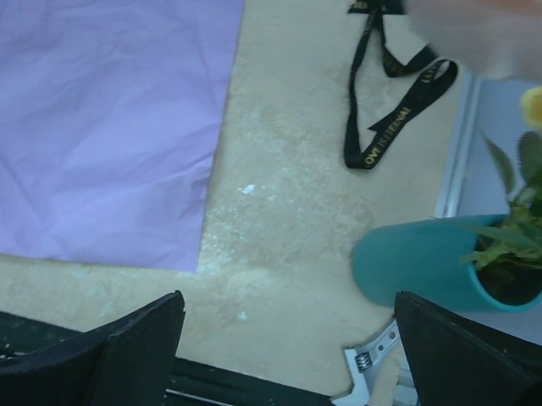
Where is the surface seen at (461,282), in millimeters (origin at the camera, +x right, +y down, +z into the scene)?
(138, 57, 255)

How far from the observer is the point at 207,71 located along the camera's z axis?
0.470 m

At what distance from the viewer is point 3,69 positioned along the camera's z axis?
1.429 ft

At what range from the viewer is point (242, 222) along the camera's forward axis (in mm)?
447

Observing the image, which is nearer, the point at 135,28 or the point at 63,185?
the point at 63,185

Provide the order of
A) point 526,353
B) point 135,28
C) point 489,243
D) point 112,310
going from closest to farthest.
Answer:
1. point 526,353
2. point 489,243
3. point 112,310
4. point 135,28

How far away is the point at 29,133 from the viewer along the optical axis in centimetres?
42.7

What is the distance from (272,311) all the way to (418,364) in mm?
334

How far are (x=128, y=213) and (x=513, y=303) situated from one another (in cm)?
38.4

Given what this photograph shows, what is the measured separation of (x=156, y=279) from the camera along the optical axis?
0.424 meters

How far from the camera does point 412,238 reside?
0.337 meters

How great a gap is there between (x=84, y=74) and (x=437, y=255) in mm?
435

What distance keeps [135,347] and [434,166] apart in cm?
48.4

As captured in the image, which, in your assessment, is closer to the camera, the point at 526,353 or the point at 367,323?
the point at 526,353

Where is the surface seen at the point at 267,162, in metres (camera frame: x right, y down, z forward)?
(-0.004, -0.050, 0.463)

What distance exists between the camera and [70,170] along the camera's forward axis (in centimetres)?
42.7

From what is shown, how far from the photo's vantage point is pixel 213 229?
442 millimetres
